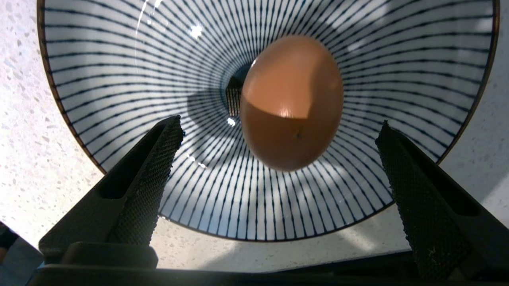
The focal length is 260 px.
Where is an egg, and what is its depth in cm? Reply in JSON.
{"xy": [292, 103], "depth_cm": 9.1}
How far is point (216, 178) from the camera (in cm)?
15.7
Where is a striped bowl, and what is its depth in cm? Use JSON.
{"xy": [119, 51], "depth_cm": 11.6}
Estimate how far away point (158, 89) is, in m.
0.127
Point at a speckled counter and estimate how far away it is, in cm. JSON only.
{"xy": [24, 167], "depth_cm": 17.3}
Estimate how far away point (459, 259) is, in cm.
6.7
